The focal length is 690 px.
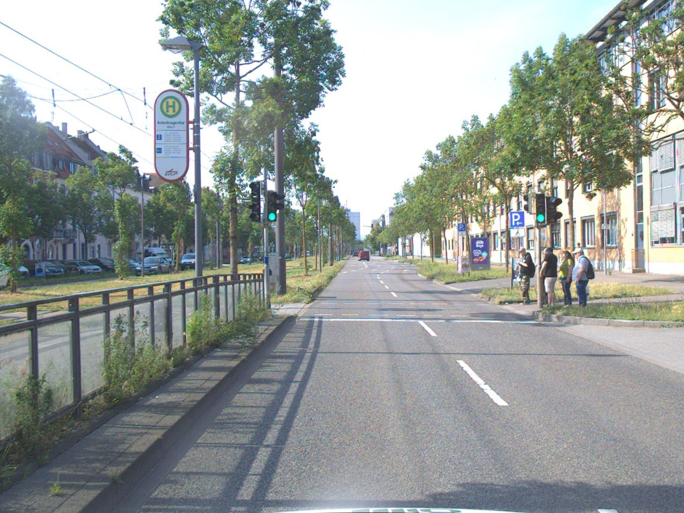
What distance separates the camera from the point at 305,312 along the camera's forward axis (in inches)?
731

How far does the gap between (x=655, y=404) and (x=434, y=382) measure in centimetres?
251

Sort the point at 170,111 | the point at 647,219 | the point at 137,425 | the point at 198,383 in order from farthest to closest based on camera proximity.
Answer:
the point at 647,219 → the point at 170,111 → the point at 198,383 → the point at 137,425

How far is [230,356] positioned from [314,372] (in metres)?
1.25

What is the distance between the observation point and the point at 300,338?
12777 millimetres

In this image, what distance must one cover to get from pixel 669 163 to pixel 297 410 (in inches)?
1243

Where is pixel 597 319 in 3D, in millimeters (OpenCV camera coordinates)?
(5559, 1306, 14796)

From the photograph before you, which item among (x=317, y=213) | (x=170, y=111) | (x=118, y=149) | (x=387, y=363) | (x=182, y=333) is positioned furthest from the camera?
(x=317, y=213)

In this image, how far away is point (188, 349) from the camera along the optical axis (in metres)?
8.85

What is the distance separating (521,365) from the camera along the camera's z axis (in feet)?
31.8

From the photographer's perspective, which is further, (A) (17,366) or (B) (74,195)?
(B) (74,195)

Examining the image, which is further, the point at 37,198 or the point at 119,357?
the point at 37,198

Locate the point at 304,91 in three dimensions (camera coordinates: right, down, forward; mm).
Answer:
(-916, -3854, 16926)

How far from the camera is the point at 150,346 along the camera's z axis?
6665mm

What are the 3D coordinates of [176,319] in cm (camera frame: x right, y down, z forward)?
(-207, 76, 875)

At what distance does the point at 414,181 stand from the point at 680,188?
1397 inches

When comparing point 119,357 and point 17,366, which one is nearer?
point 17,366

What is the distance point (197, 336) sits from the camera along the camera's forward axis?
30.6ft

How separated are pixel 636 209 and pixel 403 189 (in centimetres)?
4281

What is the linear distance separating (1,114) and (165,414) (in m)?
26.3

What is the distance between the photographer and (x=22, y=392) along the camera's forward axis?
16.0 feet

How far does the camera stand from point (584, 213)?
45.8 m

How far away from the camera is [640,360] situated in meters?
10.3
